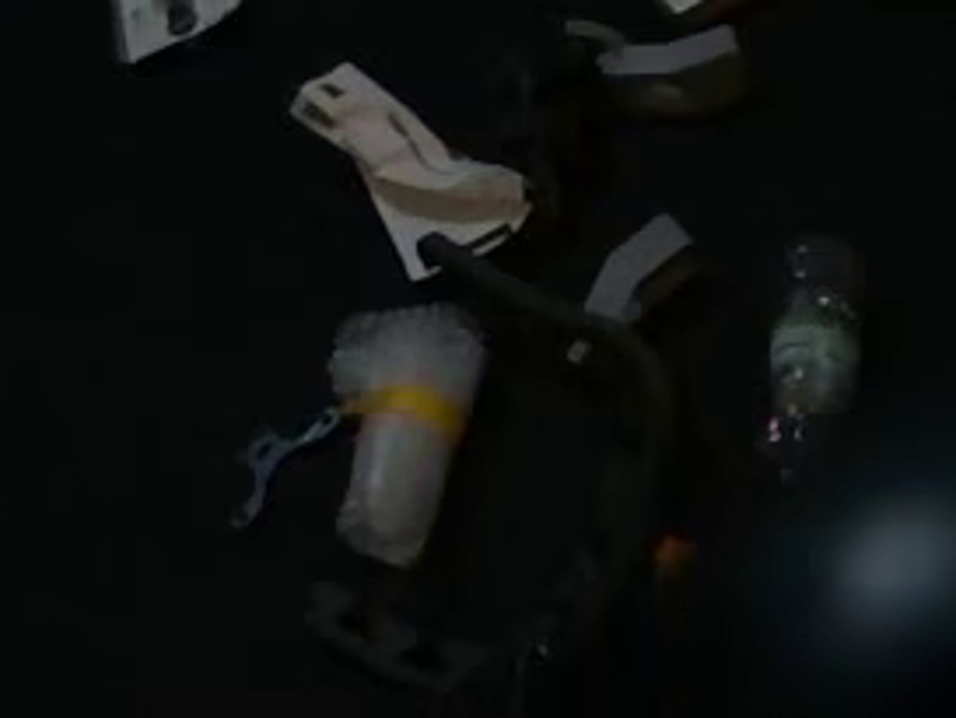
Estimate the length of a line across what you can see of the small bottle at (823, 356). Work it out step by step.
True size ≈ 4.9 cm
Opposite edges: (770, 353), (861, 359)
Size in the image = √((861 - 770)² + (359 - 353)²) = 91 px
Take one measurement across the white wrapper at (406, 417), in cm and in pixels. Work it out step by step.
True size ≈ 15.4 cm
Opposite edges: (406, 309), (406, 565)
Size in the image = 565 - 309 = 256 px
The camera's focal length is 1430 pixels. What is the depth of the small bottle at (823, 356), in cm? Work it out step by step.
Distance from the camera = focal length · true size / size in the image = 1430 · 4.9 / 91 = 77.0 cm
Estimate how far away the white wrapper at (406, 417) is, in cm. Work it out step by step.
Distance from the camera = focal length · true size / size in the image = 1430 · 15.4 / 256 = 86.0 cm
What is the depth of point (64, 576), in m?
0.891
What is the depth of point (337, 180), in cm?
96.6
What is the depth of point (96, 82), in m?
1.065
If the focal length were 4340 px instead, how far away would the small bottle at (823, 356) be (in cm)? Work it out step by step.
Distance from the camera = focal length · true size / size in the image = 4340 · 4.9 / 91 = 233.7 cm
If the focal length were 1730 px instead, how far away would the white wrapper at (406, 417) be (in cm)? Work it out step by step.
Distance from the camera = focal length · true size / size in the image = 1730 · 15.4 / 256 = 104.1 cm
